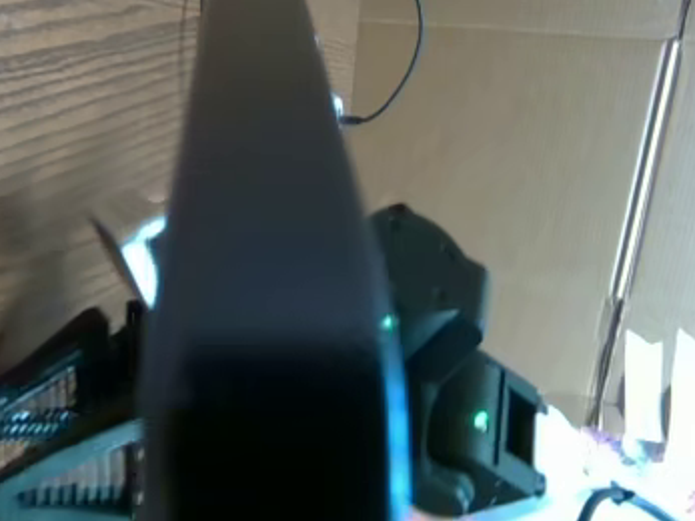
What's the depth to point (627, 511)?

15.0 inches

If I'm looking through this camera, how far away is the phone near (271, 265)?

2.0 inches

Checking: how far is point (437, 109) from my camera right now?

40.5 inches

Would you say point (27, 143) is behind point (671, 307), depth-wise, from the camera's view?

No

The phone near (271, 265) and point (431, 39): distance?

40.1 inches

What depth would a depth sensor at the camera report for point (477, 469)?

13.1 inches

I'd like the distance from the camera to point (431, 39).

39.5 inches

